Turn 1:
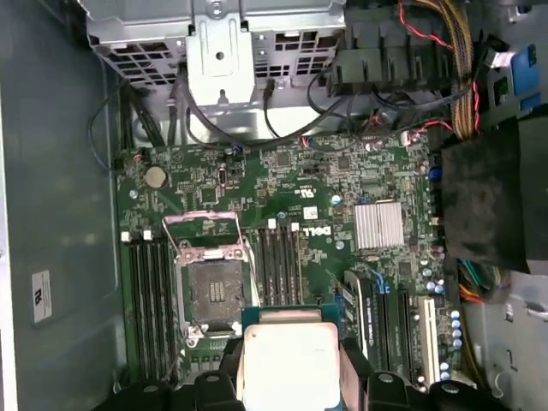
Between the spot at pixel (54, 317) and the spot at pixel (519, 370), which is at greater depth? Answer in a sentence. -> Out of the spot at pixel (54, 317) and the spot at pixel (519, 370), the one further from the camera is the spot at pixel (519, 370).
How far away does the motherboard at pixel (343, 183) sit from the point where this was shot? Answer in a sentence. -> The motherboard at pixel (343, 183) sits 331 mm from the camera.
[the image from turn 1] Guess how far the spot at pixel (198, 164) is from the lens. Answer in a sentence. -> The distance from the camera to the spot at pixel (198, 164) is 330 mm.
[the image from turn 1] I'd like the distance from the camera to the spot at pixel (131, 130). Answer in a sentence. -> The distance between the lens and the spot at pixel (131, 130) is 346 mm.
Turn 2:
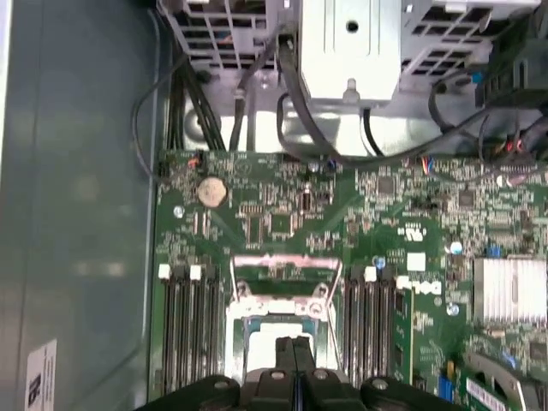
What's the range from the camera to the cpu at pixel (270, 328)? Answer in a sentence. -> The cpu at pixel (270, 328) sits 231 mm from the camera.
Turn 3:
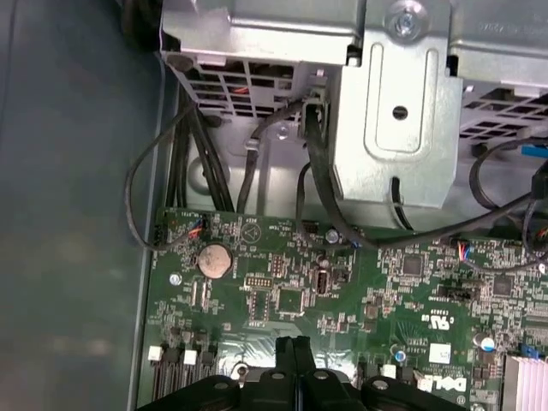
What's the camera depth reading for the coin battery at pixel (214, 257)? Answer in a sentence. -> The estimated depth of the coin battery at pixel (214, 257) from the camera is 206 mm.
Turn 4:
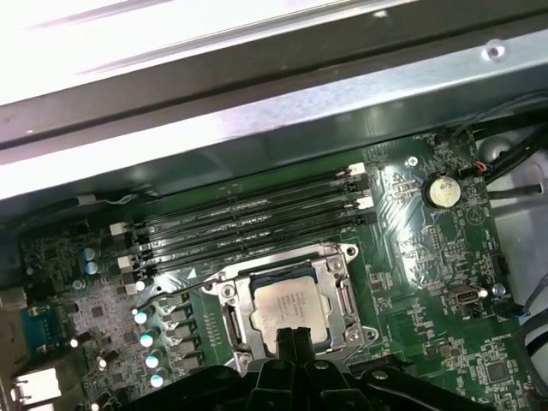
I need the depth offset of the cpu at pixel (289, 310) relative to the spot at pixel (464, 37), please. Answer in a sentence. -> The cpu at pixel (289, 310) sits deeper in the scene than the spot at pixel (464, 37), by 145 mm.
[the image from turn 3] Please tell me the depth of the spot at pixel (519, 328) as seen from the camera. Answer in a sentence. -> The camera sees the spot at pixel (519, 328) at a depth of 212 mm.
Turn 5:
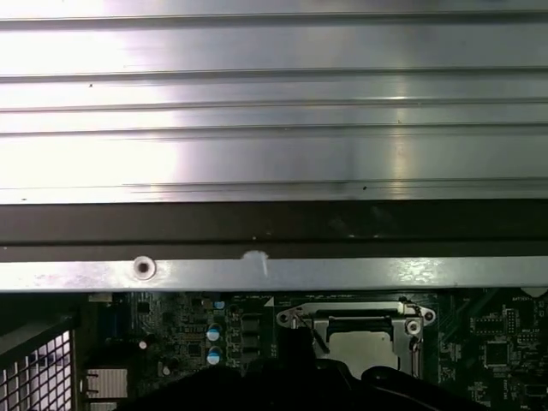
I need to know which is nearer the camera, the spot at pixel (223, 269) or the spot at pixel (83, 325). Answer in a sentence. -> In this photo, of the spot at pixel (223, 269) and the spot at pixel (83, 325), the one closer to the camera is the spot at pixel (223, 269).
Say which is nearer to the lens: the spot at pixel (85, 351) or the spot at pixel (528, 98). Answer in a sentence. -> Checking the spot at pixel (85, 351) against the spot at pixel (528, 98), the one with less depth is the spot at pixel (85, 351).
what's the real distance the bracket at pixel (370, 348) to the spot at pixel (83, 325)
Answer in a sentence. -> The distance separating the bracket at pixel (370, 348) and the spot at pixel (83, 325) is roughly 174 mm.
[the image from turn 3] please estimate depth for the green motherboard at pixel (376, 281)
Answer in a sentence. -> Measured from the camera, the green motherboard at pixel (376, 281) is 213 mm away.
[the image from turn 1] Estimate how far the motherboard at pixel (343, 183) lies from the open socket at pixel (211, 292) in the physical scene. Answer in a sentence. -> The open socket at pixel (211, 292) and the motherboard at pixel (343, 183) sit about 164 mm from each other.
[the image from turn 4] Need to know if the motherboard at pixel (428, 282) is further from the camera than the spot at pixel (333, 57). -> Yes.
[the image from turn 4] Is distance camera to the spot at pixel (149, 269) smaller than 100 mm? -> No.
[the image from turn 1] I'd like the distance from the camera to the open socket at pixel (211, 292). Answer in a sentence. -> The camera sees the open socket at pixel (211, 292) at a depth of 325 mm.
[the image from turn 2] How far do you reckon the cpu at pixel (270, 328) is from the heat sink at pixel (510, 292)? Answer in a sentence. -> Between the cpu at pixel (270, 328) and the heat sink at pixel (510, 292), the distance is 167 mm.
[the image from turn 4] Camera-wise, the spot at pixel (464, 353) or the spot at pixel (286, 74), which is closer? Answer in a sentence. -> Of the spot at pixel (464, 353) and the spot at pixel (286, 74), the camera is closer to the spot at pixel (286, 74).
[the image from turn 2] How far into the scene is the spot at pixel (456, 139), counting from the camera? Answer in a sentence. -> The camera is separated from the spot at pixel (456, 139) by 256 mm.
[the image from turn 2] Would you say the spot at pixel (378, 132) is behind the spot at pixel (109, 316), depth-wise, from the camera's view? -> Yes.
